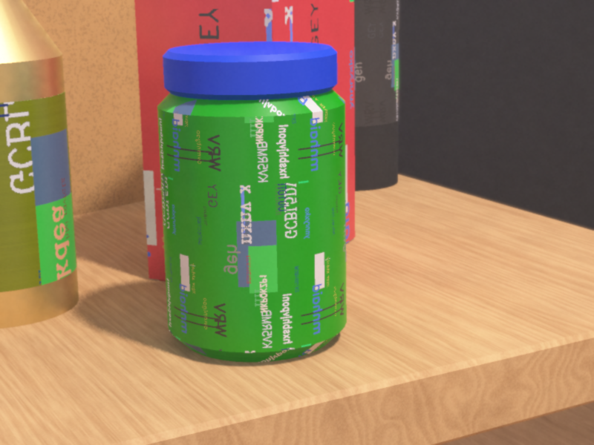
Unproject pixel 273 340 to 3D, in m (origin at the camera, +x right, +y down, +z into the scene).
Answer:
(-0.008, 0.042, 0.385)

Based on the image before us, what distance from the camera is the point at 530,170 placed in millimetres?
3095

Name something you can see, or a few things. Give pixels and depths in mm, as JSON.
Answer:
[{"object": "jar", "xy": [253, 199], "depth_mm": 372}]

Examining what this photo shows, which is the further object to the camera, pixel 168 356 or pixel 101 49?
pixel 101 49

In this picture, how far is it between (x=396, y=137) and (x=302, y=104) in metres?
0.32

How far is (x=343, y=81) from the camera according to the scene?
0.53 metres

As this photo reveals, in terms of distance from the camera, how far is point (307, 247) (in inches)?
15.06

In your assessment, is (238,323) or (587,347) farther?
(587,347)

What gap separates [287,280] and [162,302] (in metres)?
0.10

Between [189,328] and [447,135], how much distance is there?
2.77 meters

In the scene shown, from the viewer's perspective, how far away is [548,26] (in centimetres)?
299.3

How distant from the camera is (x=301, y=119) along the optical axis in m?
0.37

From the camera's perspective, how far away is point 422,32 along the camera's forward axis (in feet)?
10.03

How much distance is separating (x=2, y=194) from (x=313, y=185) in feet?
0.42

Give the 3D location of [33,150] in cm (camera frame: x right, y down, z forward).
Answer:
(-10.3, -2.8, 42.6)

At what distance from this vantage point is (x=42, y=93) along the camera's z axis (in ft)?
1.40

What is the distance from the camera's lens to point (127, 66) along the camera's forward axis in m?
0.63

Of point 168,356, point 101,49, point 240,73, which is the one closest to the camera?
point 240,73
